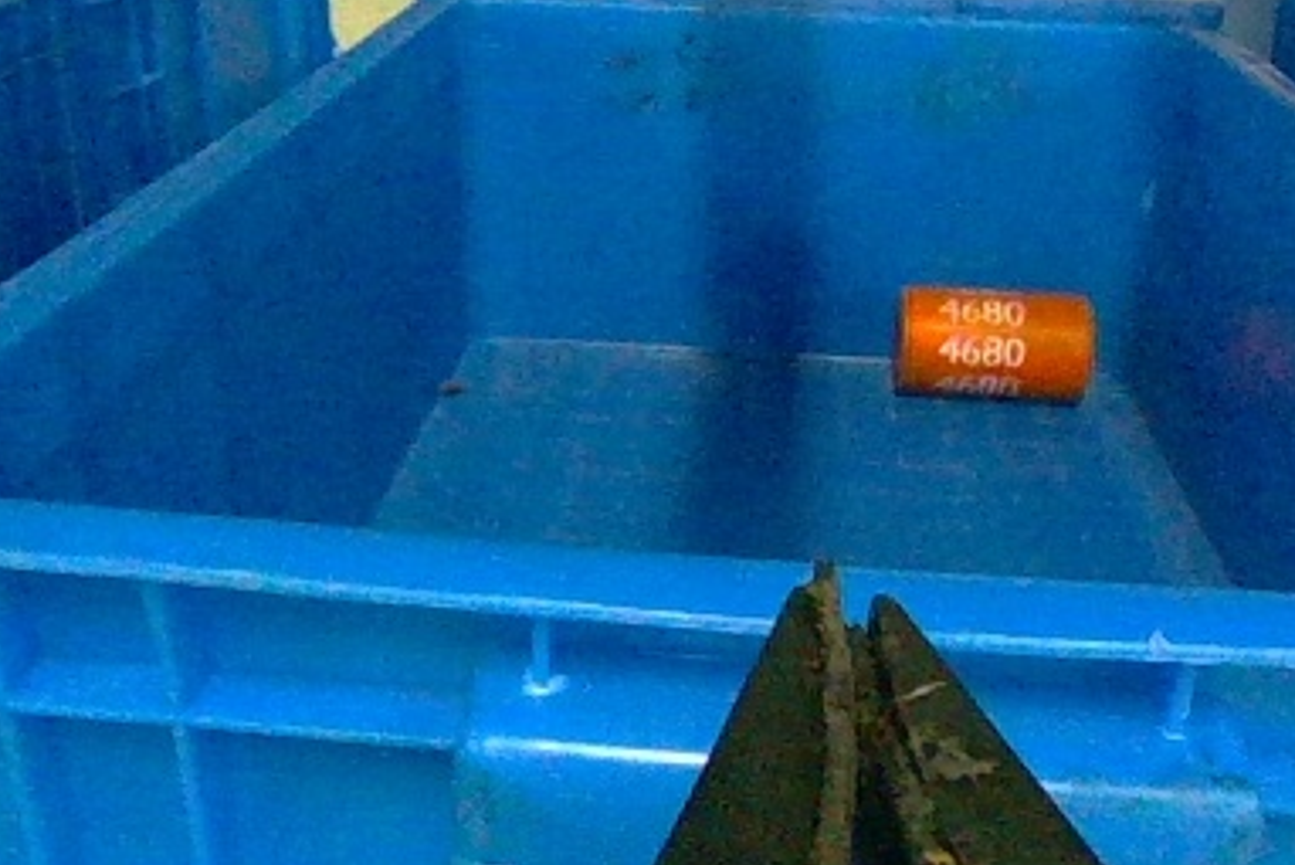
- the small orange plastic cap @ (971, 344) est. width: 0.042 m
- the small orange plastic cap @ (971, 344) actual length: 0.078 m
